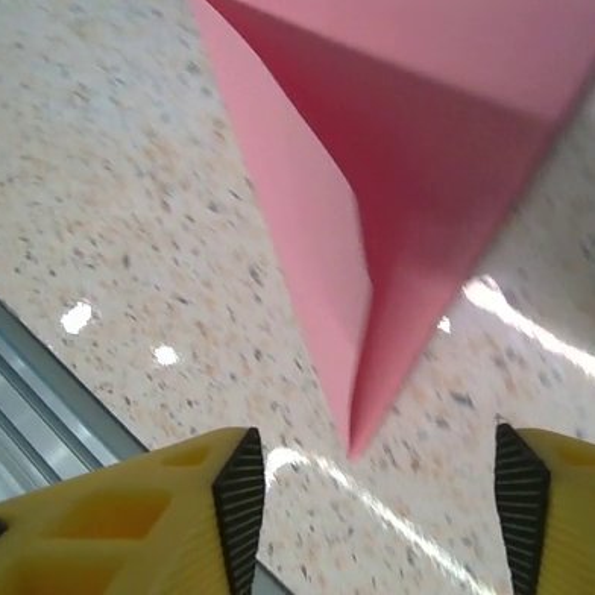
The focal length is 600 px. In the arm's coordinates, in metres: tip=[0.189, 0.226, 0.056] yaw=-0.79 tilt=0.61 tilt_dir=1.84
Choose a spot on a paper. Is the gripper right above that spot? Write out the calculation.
Paper: pixel (409, 25)
Where the gripper would land: (494, 355)
Error right in the picture ≈ -0.020 m
Error up in the picture ≈ 0.073 m
Picture right, in the arm's axes = (cos(yaw), sin(yaw)) = (cos(-0.79), sin(-0.79)) = (0.704, -0.710)
Picture up, in the arm's axes = (-sin(yaw), cos(yaw)) = (0.710, 0.704)
Move = error right × picture right + error up × picture up = -0.020 × (0.704, -0.710) + 0.073 × (0.710, 0.704) = (0.038, 0.066) m
Goal = tip + move = (0.189, 0.226) + (0.038, 0.066) = (0.227, 0.292) m
Distance to move = √(0.038² + 0.066²) = 0.076 m
Lined up (within 0.02 m)? 0.076 ≥ 0.02, so no
